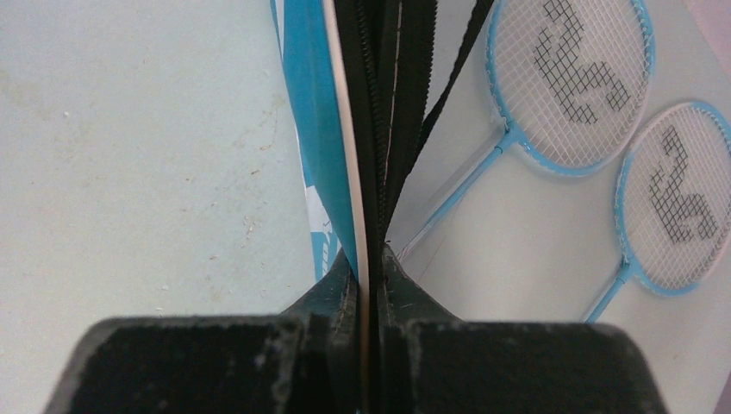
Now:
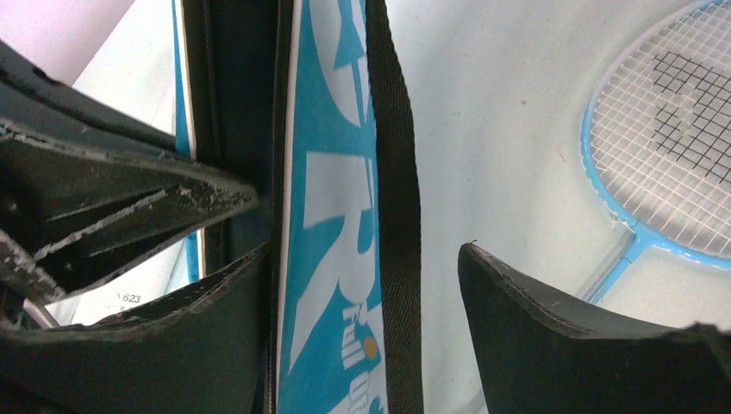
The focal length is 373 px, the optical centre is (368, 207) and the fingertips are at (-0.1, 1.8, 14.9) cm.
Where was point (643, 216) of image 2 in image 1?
[516, 116]
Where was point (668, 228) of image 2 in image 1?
[527, 131]
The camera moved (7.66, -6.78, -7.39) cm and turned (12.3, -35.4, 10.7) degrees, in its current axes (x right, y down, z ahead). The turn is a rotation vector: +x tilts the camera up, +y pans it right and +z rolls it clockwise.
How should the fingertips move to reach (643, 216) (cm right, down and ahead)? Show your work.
In image 1: (516, 116)
Lens distortion: small
Without the rotation = (516, 116) rotated by (-12.3, 35.4, -10.7) degrees = (884, 99)
Shift in x = 884 - 643 = 241 px
Pixels from centre = 884 - 368 = 516 px
Depth = (focal length × move right - pixels from centre × move ahead) / shift = (373 × 7.66 - 516 × (-7.39)) / 241 = (2857.18 - (-3813.24)) / 241 = 6670.42 / 241 = 27.7 cm
Right of the camera ≈ 20.7 cm
Down from the camera ≈ 0.6 cm
From the fingertips = (right, down, depth) - fingertips = (20.7, 0.6, 27.7) - (-0.1, 1.8, 14.9) = (20.8, -1.2, 12.8) cm
Would closing now pinch that exact spot? no
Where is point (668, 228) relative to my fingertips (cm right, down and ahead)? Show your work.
In image 1: (527, 131)
Lens distortion: small
Without the rotation = (527, 131) rotated by (-12.3, 35.4, -10.7) degrees = (923, 113)
Shift in x = 923 - 668 = 255 px
Pixels from centre = 923 - 368 = 555 px
Depth = (focal length × move right - pixels from centre × move ahead) / shift = (373 × 7.66 - 555 × (-7.39)) / 255 = (2857.18 - (-4101.45)) / 255 = 6958.63 / 255 = 27.3 cm
Right of the camera ≈ 22.3 cm
Down from the camera ≈ 1.5 cm
From the fingertips = (right, down, depth) - fingertips = (22.3, 1.5, 27.3) - (-0.1, 1.8, 14.9) = (22.4, -0.3, 12.4) cm
Would closing now pinch that exact spot? no
